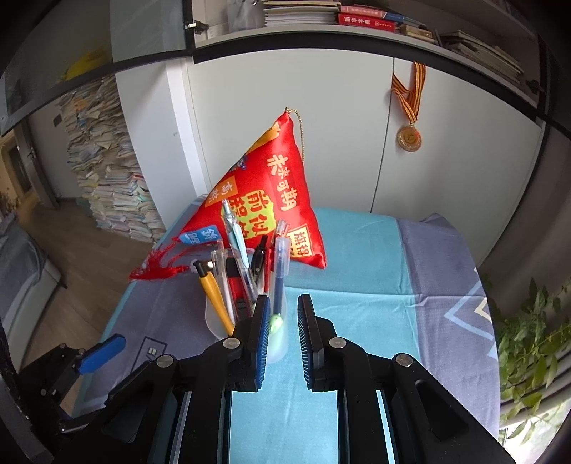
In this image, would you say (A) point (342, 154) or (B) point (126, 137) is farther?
(B) point (126, 137)

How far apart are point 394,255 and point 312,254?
14.0 centimetres

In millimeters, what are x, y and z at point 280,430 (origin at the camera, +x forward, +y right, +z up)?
(164, -3, -190)

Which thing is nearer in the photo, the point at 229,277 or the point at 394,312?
the point at 229,277

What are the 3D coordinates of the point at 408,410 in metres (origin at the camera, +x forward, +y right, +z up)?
(0.043, 0.037, -0.049)

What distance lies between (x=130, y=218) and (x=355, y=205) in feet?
3.771

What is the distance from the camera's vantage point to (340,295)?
0.275 m

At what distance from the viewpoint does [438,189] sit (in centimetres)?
49.7

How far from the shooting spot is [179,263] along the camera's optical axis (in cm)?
32.5

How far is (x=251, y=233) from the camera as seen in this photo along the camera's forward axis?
266mm

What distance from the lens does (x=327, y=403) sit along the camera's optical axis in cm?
18.4

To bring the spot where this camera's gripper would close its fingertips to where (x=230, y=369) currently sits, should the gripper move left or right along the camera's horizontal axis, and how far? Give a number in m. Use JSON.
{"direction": "left", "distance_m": 0.021}

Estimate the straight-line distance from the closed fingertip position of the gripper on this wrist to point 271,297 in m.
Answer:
0.058

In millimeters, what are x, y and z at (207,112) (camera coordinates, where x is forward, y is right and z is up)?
(510, -211, 368)

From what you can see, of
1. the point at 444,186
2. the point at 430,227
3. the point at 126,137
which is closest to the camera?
the point at 430,227

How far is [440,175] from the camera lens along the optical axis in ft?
1.531

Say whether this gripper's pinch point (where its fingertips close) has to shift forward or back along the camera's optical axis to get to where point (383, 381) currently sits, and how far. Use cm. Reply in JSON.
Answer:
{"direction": "back", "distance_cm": 6.6}

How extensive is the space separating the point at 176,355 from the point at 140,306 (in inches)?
4.02

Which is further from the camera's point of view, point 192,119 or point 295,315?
point 192,119

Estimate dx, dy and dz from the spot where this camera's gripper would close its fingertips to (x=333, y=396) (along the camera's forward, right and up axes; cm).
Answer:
(5.9, 5.2, -12.5)

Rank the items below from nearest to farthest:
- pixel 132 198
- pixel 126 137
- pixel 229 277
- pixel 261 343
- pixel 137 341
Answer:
pixel 261 343
pixel 229 277
pixel 137 341
pixel 126 137
pixel 132 198

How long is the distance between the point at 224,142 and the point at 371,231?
472 mm

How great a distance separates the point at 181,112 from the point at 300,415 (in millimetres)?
693

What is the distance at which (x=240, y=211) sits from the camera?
0.829 feet

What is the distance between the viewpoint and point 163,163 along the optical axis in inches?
23.39

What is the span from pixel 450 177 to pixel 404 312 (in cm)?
46.0

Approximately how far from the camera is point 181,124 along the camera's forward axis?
1.656ft
